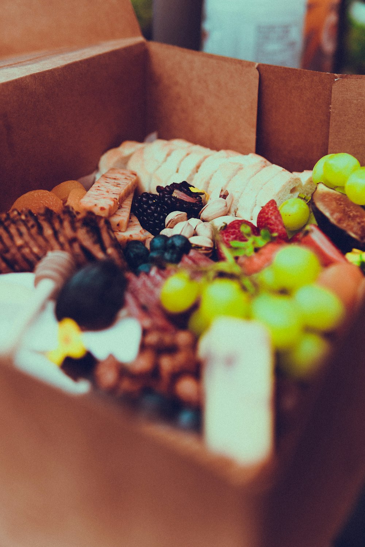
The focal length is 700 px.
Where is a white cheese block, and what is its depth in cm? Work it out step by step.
Pixel: (238, 390)
Opposite edges: (233, 318), (244, 464)
Span in the image = √((244 − 233)² + (464 − 318)²) = 146 px
Actual span ≈ 6.4 cm
Distance from the camera = focal length × actual span / span in the image = 700 × 6.4 / 146 = 30.7 cm
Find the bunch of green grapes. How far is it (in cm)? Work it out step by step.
Pixel: (267, 306)
Opposite edges: (164, 286), (341, 319)
Span in the image = √((341 − 164)² + (319 − 286)²) = 180 px
Actual span ≈ 9.0 cm
Distance from the camera = focal length × actual span / span in the image = 700 × 9.0 / 180 = 35.0 cm
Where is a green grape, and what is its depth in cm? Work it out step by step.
Pixel: (278, 318)
Opposite edges: (261, 294), (295, 343)
Span in the image = √((295 − 261)² + (343 − 294)²) = 60 px
Actual span ≈ 2.9 cm
Distance from the camera = focal length × actual span / span in the image = 700 × 2.9 / 60 = 33.8 cm
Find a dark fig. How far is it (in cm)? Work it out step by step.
Pixel: (93, 295)
Opposite edges: (58, 320), (120, 269)
Span in the image = √((120 − 58)² + (320 − 269)²) = 80 px
Actual span ≈ 4.3 cm
Distance from the camera = focal length × actual span / span in the image = 700 × 4.3 / 80 = 37.6 cm
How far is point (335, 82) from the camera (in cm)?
55.8
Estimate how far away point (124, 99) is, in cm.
67.6
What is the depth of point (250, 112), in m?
0.624
